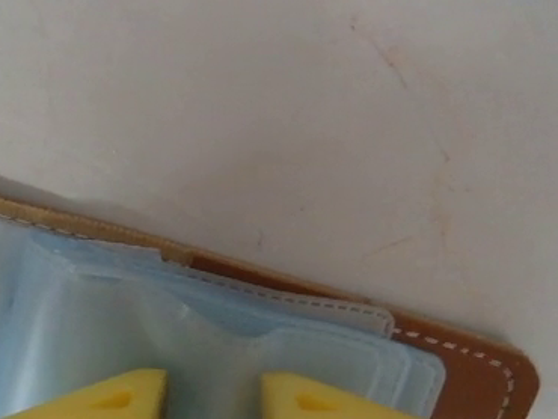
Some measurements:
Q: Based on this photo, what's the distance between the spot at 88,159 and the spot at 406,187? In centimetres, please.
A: 4.9cm
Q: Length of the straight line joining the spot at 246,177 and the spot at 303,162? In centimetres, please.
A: 0.9cm
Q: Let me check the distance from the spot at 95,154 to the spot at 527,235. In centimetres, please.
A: 6.8cm
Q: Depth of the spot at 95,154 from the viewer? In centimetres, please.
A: 8.8cm
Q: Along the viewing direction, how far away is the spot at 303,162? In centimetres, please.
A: 9.1cm
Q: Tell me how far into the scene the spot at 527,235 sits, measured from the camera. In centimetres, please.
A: 9.8cm
